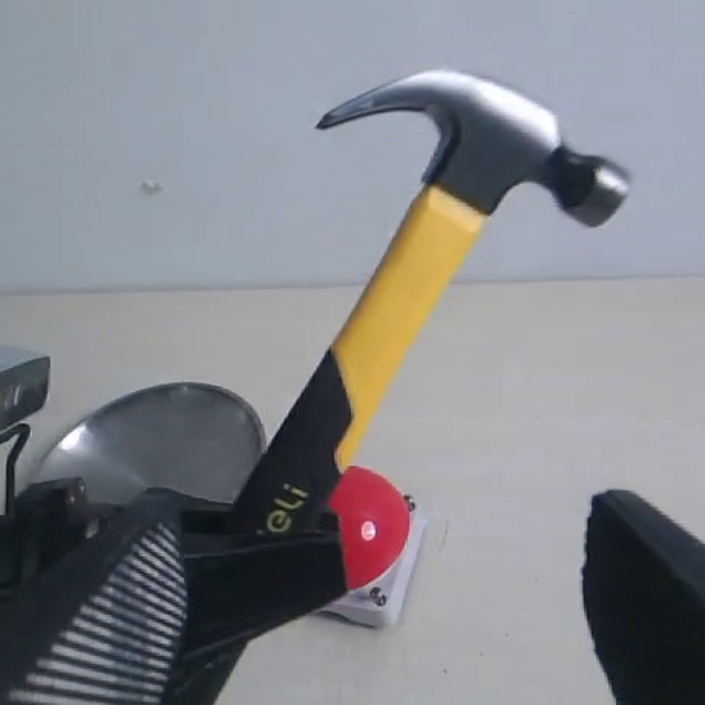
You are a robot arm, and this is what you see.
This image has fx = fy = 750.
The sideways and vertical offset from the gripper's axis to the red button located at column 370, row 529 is 0.3 centimeters to the left and 20.5 centimeters down.
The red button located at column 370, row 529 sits 36.7 centimeters from the gripper's fingertips.
